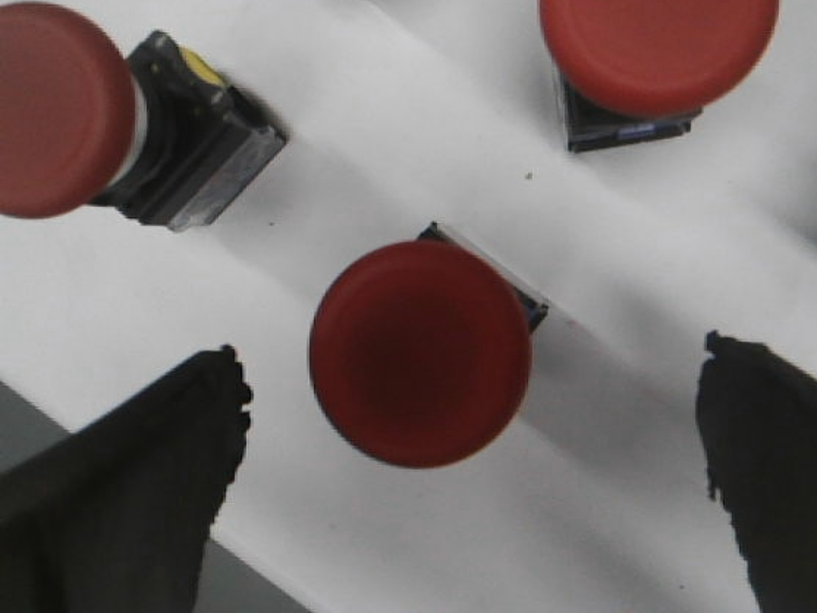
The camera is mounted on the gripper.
Check the distance from my fingertips to the red button at <418, 335>.
1.9 centimeters
